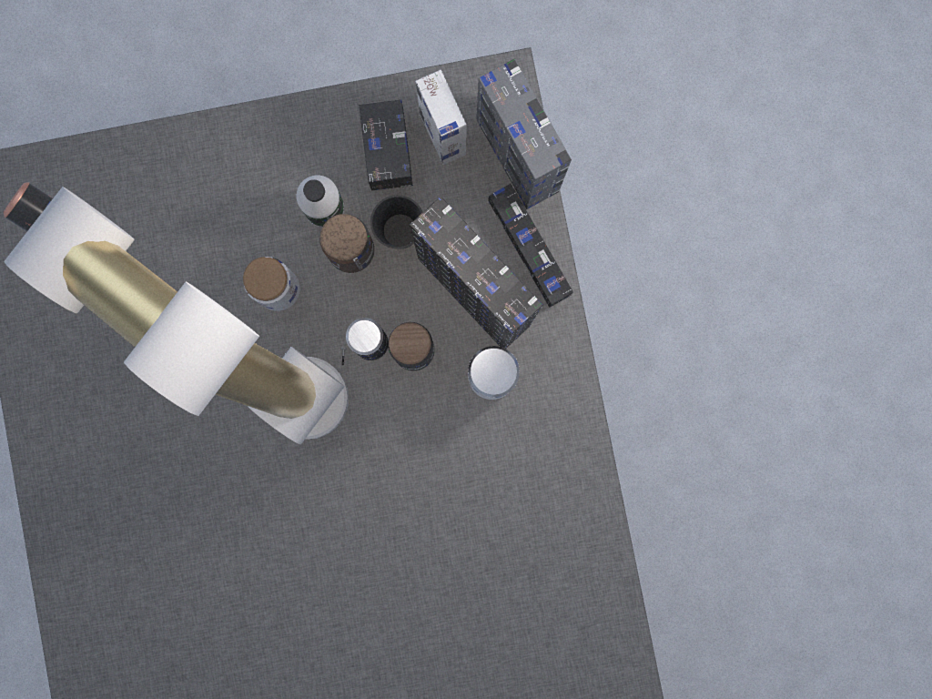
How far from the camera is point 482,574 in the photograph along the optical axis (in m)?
1.85

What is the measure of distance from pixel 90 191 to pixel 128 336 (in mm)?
704

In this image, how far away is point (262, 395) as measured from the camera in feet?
4.78

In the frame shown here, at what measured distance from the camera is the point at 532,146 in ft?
5.48

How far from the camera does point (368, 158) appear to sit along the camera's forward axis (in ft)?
6.00

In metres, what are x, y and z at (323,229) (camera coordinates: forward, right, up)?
(1.761, -0.203, 0.171)

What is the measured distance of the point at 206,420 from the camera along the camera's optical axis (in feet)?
6.13

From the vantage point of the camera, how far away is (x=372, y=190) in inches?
74.48

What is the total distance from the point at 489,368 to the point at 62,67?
4.694 ft

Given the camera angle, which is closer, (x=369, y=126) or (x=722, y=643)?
(x=369, y=126)

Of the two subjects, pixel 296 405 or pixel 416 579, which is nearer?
pixel 296 405

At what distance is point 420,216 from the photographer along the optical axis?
62.13 inches

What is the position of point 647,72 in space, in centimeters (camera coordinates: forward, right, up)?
(267.1, 39.4, 60.1)

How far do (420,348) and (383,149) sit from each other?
1.032 feet

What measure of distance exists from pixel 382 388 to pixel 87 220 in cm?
66.1

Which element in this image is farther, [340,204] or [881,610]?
[881,610]

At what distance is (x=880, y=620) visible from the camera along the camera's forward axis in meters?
2.59
